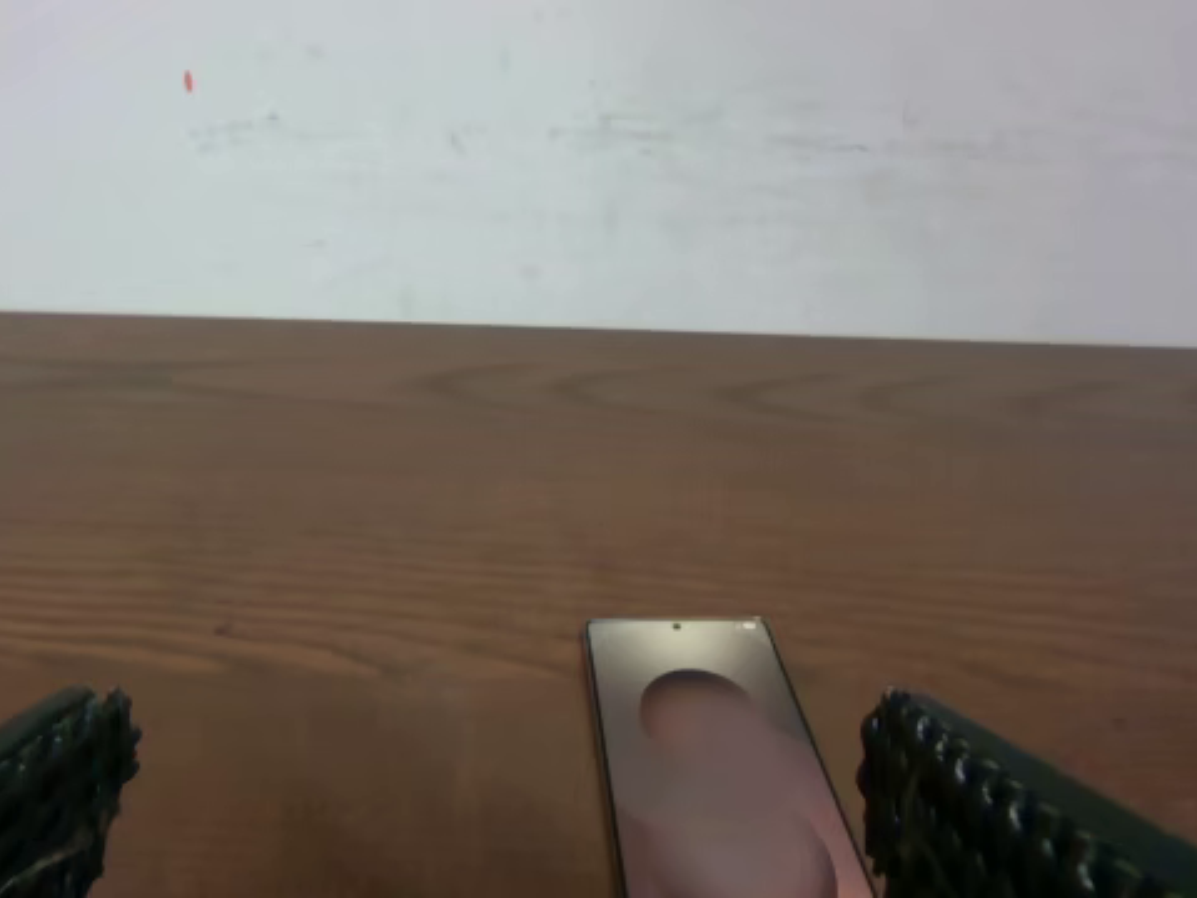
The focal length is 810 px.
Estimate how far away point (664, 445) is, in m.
0.479
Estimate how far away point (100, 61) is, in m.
0.524
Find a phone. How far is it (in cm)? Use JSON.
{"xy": [731, 831], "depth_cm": 26.2}
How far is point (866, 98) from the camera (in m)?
0.537
